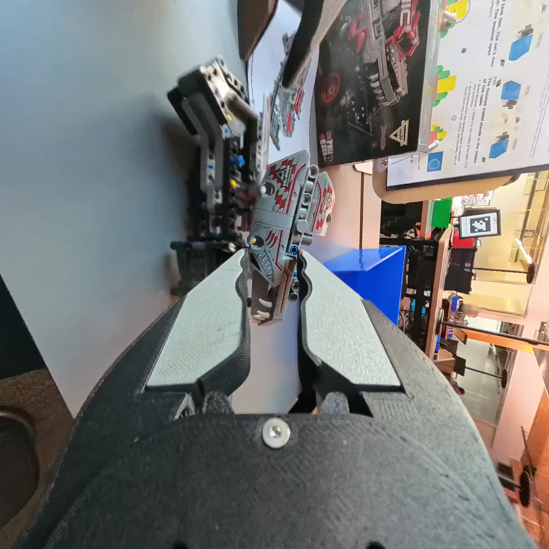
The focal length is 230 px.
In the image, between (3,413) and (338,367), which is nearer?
(338,367)

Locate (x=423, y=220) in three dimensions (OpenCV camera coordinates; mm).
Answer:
(970, -351, 1498)

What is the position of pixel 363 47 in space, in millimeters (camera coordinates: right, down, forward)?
(111, -284, 288)

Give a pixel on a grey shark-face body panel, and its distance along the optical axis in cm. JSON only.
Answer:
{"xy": [276, 232], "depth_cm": 14.4}

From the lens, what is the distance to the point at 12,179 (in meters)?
0.129

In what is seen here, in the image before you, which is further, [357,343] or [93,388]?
[93,388]

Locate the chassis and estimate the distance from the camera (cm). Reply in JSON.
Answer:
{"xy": [220, 154], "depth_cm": 17.8}

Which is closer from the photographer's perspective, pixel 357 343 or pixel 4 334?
pixel 357 343

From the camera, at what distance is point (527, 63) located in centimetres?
34.5

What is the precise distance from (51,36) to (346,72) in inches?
12.43

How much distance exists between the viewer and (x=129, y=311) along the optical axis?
184 mm

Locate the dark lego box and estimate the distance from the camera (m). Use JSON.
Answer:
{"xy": [371, 83], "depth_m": 0.296}

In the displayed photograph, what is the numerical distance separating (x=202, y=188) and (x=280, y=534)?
20.1 centimetres

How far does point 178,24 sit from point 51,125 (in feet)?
0.438

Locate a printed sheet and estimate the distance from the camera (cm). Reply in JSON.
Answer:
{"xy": [481, 89], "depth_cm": 36.3}

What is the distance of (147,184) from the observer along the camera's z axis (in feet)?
0.600

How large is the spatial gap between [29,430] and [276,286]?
92.3 centimetres

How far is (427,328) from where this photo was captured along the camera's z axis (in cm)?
182.8

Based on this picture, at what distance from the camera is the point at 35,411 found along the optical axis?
2.116ft

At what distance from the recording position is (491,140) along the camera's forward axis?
0.388m

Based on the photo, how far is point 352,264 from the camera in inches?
14.84
